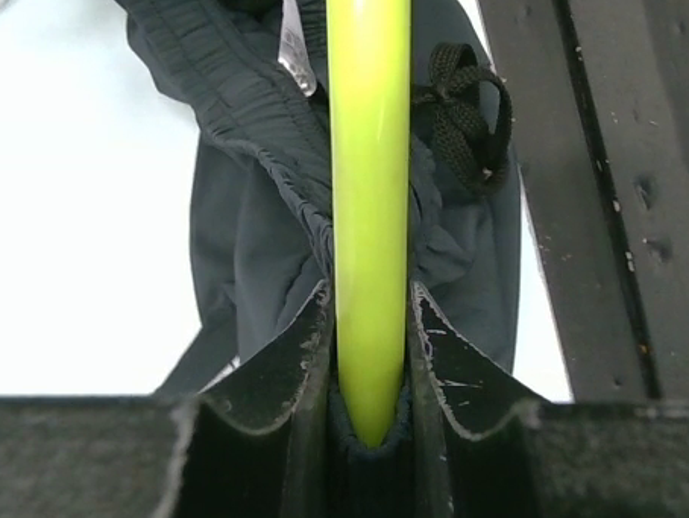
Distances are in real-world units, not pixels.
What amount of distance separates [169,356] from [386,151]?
0.324 m

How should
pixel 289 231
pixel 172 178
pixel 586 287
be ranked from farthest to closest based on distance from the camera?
1. pixel 172 178
2. pixel 586 287
3. pixel 289 231

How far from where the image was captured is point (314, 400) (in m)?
0.083

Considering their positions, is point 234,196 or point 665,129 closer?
point 665,129

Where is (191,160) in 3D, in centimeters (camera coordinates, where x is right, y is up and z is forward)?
(-9.3, 6.1, 36.6)

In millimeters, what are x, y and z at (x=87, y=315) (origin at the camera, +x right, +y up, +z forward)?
(-171, -37, 407)

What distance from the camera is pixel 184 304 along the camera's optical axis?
0.376 meters

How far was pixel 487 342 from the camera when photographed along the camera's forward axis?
0.278 metres

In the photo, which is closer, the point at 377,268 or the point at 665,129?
the point at 377,268

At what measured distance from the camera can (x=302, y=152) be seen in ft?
0.845

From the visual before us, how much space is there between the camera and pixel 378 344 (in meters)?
0.105

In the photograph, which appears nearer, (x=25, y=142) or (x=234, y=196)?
(x=234, y=196)

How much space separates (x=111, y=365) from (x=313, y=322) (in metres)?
0.328

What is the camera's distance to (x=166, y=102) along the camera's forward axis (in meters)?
0.370

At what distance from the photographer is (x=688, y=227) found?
0.869 ft

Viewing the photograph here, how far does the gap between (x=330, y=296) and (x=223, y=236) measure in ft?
0.719

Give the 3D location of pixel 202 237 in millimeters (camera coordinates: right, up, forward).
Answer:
(-82, 13, 348)

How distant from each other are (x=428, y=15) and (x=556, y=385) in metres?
0.193

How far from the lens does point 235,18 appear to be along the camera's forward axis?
27.9cm

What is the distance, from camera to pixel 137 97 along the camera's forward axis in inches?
14.88

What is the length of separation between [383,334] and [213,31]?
0.698 ft

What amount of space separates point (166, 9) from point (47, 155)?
188mm

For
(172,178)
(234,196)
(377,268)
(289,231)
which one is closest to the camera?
(377,268)
